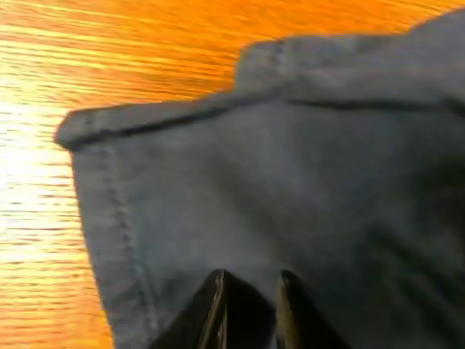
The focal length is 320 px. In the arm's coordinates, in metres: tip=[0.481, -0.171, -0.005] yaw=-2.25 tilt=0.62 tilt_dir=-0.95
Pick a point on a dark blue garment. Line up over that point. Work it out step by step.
Dark blue garment: pixel (361, 174)
Where the gripper would land: (247, 280)
Gap right in the image: about 0.043 m
Gap up in the image: about 0.037 m
Image right, in the arm's axes = (cos(yaw), sin(yaw)) = (cos(-2.25), sin(-2.25)) = (-0.628, -0.778)
Image up, in the arm's axes = (-sin(yaw), cos(yaw)) = (0.778, -0.628)
Move = gap right * image right + gap up * image up = 0.043 * (-0.628, -0.778) + 0.037 * (0.778, -0.628) = (0.002, -0.057) m
Target = tip + move = (0.481, -0.171) + (0.002, -0.057) = (0.483, -0.228) m
Length of the move = sqrt(0.002^2 + (-0.057)^2) = 0.057 m
Lined up before moving (within 0.02 m)? 0.057 >= 0.02, so no
